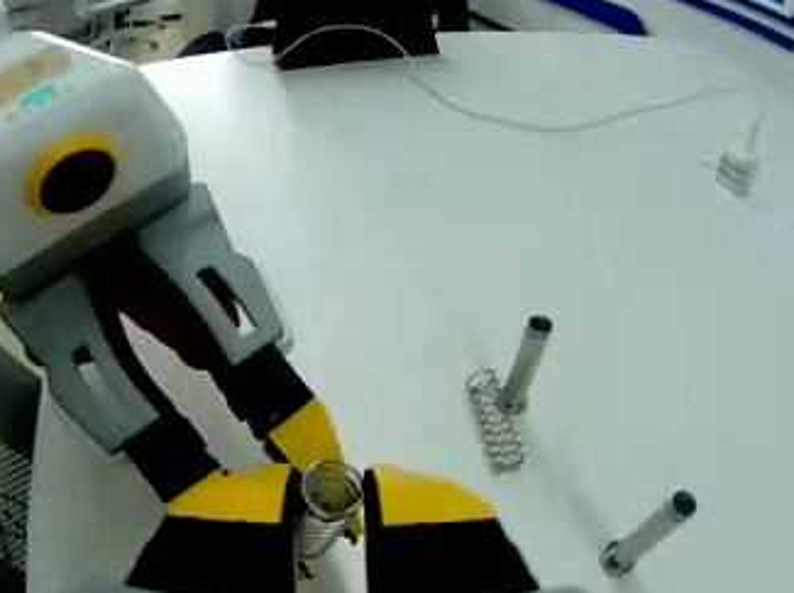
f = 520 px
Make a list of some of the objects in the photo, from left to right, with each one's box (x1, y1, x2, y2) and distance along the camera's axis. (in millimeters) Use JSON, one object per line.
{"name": "metal rod", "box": [498, 315, 552, 415], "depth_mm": 228}
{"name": "metal rod", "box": [601, 491, 696, 576], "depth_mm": 154}

